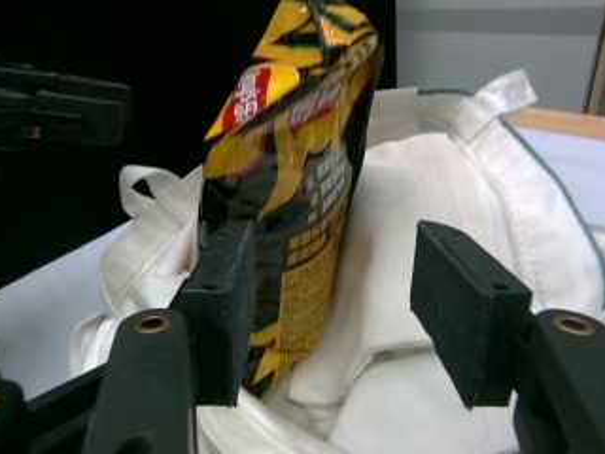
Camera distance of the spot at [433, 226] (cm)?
10.1 cm.
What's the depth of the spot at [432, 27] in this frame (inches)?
58.6 in.
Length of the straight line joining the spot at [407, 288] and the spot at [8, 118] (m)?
0.220 m.
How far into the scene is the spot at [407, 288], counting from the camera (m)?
0.201 m.
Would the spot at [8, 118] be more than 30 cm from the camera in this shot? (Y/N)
N.
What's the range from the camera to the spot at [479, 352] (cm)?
7.4 cm.
